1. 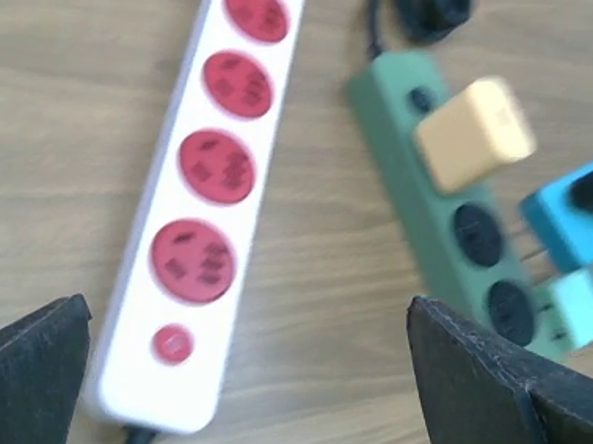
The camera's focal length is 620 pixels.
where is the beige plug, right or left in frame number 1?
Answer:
Right.
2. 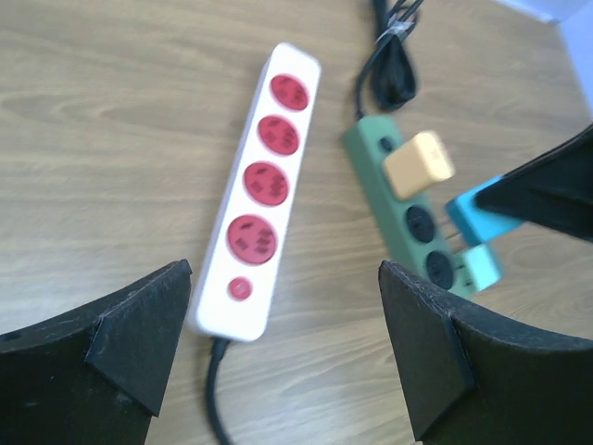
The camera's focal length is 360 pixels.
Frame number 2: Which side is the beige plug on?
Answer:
Right.
